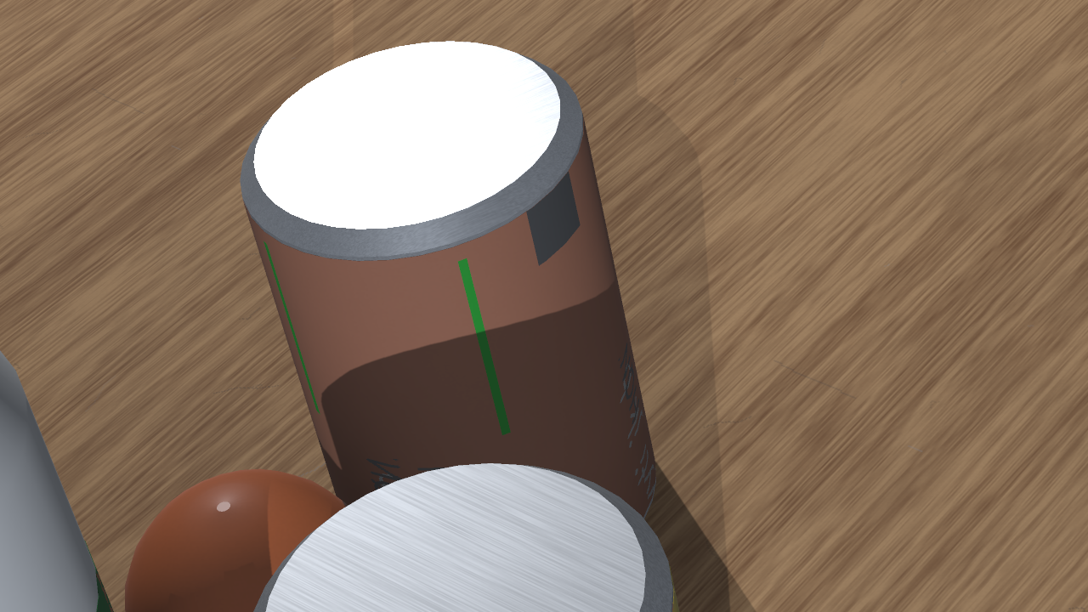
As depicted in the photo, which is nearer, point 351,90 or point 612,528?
point 612,528

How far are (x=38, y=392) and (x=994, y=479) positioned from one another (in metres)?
0.251

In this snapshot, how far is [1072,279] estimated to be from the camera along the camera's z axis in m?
0.651

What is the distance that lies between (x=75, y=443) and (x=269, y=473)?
0.388ft

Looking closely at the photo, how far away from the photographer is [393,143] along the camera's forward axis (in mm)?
554

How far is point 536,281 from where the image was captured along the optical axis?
0.546 metres

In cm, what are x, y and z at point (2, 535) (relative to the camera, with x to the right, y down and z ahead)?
(-7.6, 3.2, 37.1)

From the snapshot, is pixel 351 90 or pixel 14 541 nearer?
pixel 14 541

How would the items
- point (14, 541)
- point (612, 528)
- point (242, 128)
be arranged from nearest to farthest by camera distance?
point (14, 541), point (612, 528), point (242, 128)

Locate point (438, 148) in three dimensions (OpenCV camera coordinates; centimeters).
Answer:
(-2.2, -3.3, 55.0)

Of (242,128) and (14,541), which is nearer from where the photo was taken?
(14,541)

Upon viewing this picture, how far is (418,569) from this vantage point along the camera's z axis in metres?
0.454

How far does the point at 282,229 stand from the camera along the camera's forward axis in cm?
54.2

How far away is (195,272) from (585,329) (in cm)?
18.7

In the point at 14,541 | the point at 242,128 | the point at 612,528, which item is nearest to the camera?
the point at 14,541

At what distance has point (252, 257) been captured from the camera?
2.359 ft

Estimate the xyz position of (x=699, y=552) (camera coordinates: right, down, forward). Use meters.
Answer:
(0.035, 0.056, 0.602)

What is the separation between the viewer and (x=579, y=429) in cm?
57.4

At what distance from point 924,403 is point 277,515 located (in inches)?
6.45

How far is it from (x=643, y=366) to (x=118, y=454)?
0.134m

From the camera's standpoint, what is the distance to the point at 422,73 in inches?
22.55

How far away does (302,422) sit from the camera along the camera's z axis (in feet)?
2.172
